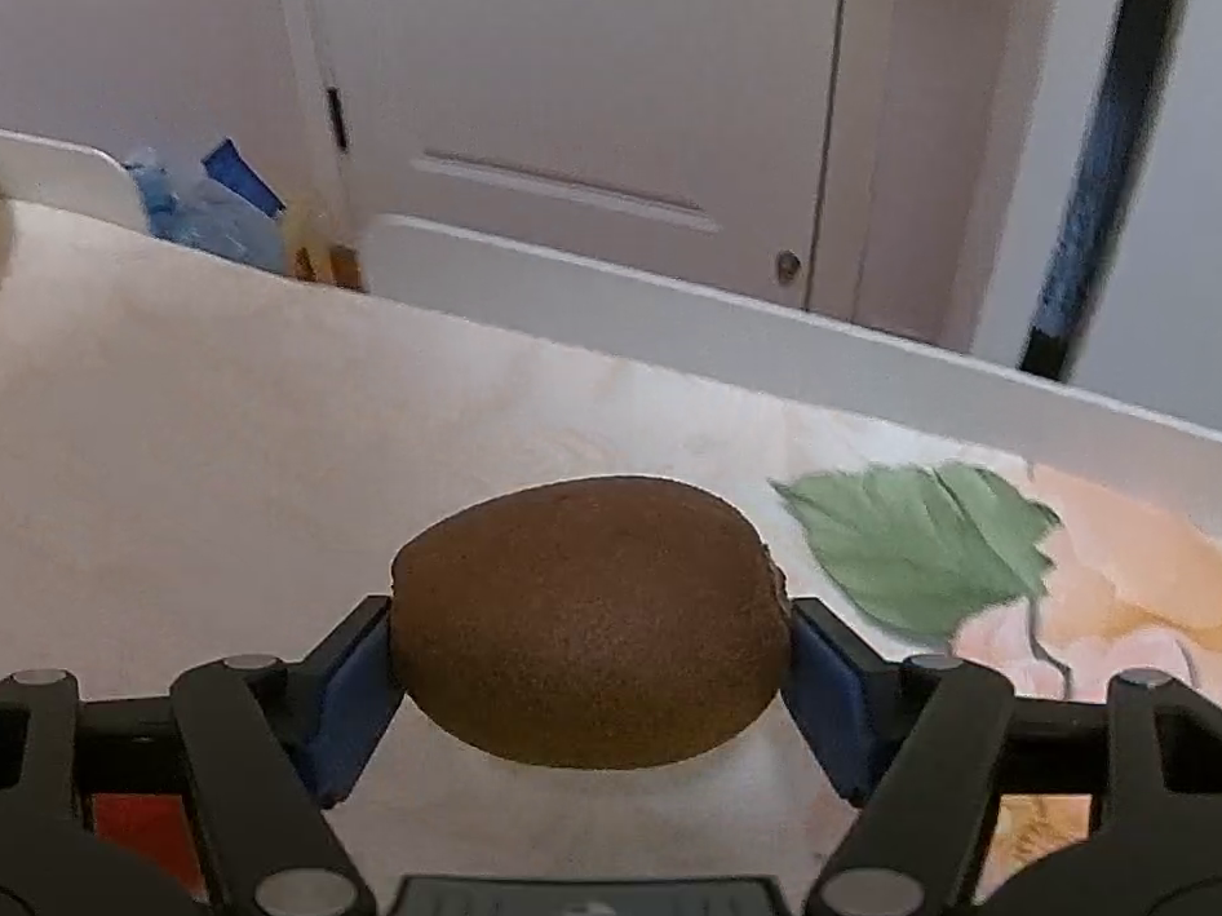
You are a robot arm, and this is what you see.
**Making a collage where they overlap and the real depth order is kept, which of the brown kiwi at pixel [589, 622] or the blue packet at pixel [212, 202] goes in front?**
The brown kiwi.

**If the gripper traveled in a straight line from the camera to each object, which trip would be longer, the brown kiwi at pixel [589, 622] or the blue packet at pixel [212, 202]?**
The blue packet.

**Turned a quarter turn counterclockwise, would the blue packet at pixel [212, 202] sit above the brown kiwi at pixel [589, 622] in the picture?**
No.

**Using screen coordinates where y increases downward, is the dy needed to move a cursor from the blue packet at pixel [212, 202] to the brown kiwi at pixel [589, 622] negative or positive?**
Positive.

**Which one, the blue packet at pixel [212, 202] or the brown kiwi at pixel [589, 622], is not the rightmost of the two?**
The blue packet.

